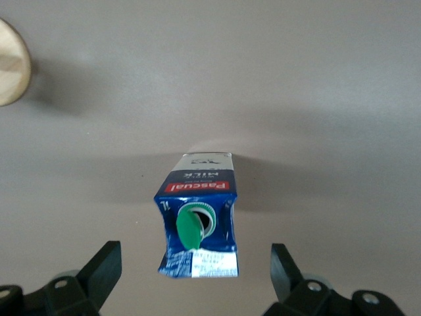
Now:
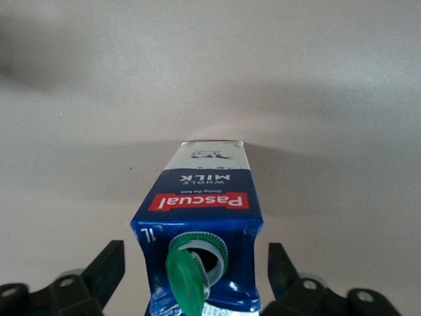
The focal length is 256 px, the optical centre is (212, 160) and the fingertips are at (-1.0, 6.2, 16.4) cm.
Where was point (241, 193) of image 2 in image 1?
[225, 181]
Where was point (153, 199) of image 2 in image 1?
[167, 186]
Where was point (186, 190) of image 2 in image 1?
[188, 181]
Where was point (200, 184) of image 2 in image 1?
[198, 177]
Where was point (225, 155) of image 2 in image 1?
[216, 161]
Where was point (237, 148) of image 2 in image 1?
[226, 157]
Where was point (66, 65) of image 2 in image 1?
[94, 96]
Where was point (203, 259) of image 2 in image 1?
[200, 217]
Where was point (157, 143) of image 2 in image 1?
[163, 155]
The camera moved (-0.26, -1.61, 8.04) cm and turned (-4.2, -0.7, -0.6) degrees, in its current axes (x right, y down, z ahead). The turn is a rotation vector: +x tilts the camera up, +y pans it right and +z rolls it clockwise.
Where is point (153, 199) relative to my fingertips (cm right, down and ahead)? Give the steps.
In image 1: (167, 186)
Lens distortion: small
Corrected for the turn = (167, 186) rotated by (4.2, 0.7, 0.6) degrees = (170, 167)
Shift in y = 167 - 199 = -32 px
Pixels from centre = 167 - 160 = 7 px
Depth = (focal length * move down - pixels from centre * move ahead) / shift = (256 * (-1.61) - 7 * 8.04) / (-32) = (-412.16 - 56.28) / (-32) = -468.44 / (-32) = 14.6 cm
Right of the camera = (x - centre x) * depth / focal length = (153 - 212) * 14.6 / 256 = -3.4 cm
Down from the camera = (y - centre y) * depth / focal length = (199 - 160) * 14.6 / 256 = 2.2 cm
Offset = (right, down, depth) - fingertips = (-3.4, 2.2, 14.6) - (-1.0, 6.2, 16.4) = (-2.4, -4.0, -1.8) cm
Between the fingers? no
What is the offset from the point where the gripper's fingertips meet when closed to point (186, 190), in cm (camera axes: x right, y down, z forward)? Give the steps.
In image 1: (188, 181)
Lens distortion: small
Corrected for the turn = (188, 181) rotated by (4.2, 0.7, 0.6) degrees = (191, 162)
Shift in y = 162 - 190 = -28 px
Pixels from centre = 162 - 160 = 2 px
Depth = (focal length * move down - pixels from centre * move ahead) / shift = (256 * (-1.61) - 2 * 8.04) / (-28) = (-412.16 - 16.08) / (-28) = -428.24 / (-28) = 15.3 cm
Right of the camera = (x - centre x) * depth / focal length = (186 - 212) * 15.3 / 256 = -1.6 cm
Down from the camera = (y - centre y) * depth / focal length = (190 - 160) * 15.3 / 256 = 1.8 cm
Offset = (right, down, depth) - fingertips = (-1.6, 1.8, 15.3) - (-1.0, 6.2, 16.4) = (-0.6, -4.4, -1.1) cm
Between the fingers? no
